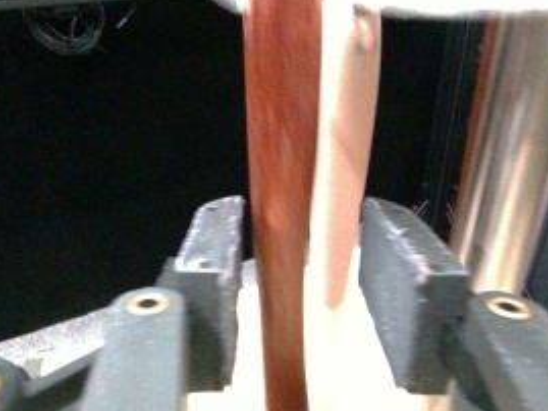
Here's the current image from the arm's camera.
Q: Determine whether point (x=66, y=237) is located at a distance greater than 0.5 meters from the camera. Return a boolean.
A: True
